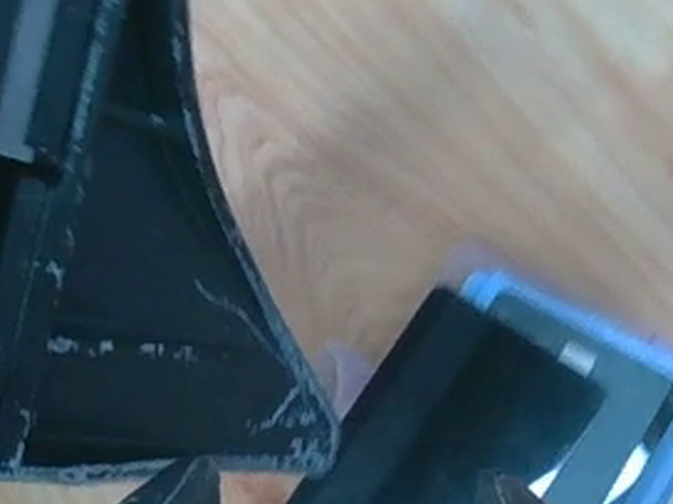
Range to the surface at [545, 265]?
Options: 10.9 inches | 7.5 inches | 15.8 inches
10.9 inches
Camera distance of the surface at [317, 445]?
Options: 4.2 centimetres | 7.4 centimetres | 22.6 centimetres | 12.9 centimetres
22.6 centimetres
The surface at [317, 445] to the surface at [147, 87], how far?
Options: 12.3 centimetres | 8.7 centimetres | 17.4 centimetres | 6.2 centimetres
8.7 centimetres
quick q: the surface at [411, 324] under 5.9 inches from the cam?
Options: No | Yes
No
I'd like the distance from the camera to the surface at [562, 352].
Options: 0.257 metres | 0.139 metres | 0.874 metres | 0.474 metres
0.257 metres
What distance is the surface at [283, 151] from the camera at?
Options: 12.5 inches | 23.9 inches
12.5 inches
